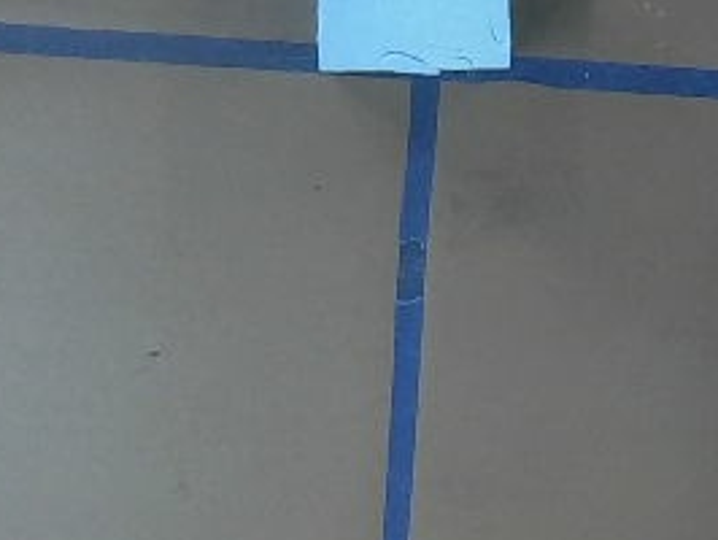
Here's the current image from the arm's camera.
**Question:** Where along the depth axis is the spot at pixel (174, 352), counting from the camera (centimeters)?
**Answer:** 46.7 cm

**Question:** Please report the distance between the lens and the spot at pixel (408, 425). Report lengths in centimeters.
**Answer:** 46.8 cm

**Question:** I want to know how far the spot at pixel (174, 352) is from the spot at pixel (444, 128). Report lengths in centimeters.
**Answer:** 12.8 cm

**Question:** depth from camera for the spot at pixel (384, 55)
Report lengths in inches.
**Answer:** 15.4 in

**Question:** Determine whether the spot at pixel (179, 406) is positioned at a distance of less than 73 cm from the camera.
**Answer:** yes

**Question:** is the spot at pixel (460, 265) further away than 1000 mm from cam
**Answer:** no

